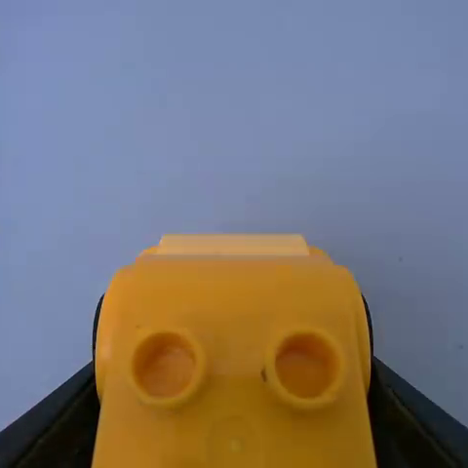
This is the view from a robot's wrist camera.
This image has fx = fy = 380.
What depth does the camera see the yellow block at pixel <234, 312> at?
Somewhere near 6.9cm.
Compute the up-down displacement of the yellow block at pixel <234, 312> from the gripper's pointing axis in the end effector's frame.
About 3.1cm up.
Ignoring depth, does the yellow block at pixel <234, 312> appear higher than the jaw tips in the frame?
Yes.
